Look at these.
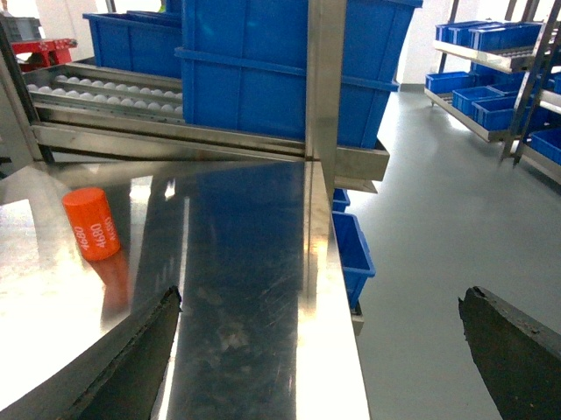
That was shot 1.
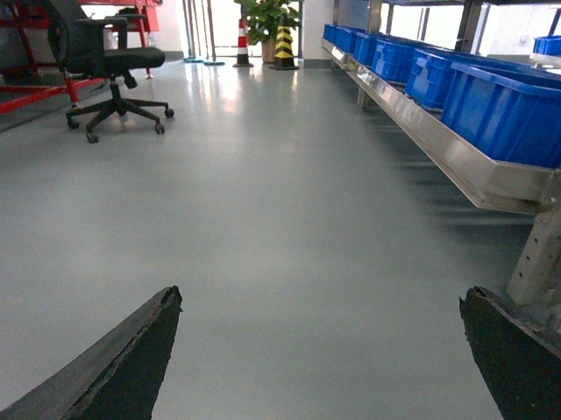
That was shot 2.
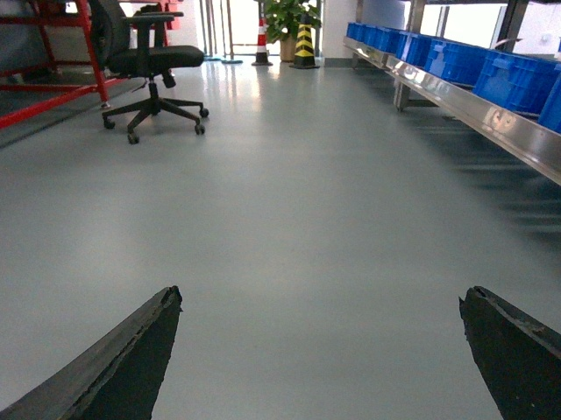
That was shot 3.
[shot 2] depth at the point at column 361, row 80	192.4 centimeters
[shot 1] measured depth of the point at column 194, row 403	28.7 centimeters
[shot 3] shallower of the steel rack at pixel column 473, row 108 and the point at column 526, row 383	the point at column 526, row 383
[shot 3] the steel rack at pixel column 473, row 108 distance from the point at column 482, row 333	139.0 centimeters
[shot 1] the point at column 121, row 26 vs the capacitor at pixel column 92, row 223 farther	the point at column 121, row 26
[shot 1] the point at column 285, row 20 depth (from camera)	70.4 centimeters
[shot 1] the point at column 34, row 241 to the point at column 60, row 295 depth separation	9.0 centimeters
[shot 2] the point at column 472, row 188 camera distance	80.7 centimeters
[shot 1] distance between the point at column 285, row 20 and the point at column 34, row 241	59.7 centimeters
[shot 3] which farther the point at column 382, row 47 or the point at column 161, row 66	the point at column 382, row 47
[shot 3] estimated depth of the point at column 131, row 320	8.4 centimeters
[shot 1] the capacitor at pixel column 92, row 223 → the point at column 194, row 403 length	25.7 centimeters
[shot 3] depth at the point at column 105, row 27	177.7 centimeters
